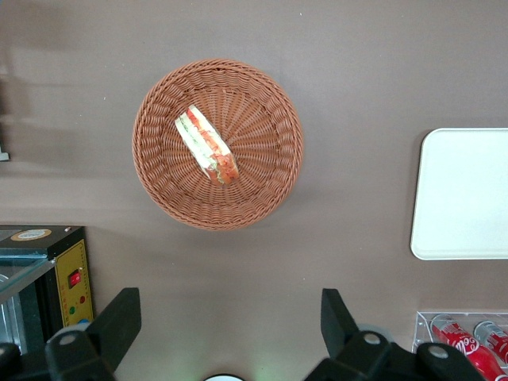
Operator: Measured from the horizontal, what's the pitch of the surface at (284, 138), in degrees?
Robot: 56
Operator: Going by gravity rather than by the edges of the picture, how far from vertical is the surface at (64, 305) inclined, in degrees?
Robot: 3
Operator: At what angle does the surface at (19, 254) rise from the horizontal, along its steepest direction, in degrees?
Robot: 26
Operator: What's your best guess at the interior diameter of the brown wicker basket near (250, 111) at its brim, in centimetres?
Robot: 27.2
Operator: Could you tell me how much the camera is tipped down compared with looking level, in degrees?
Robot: 78
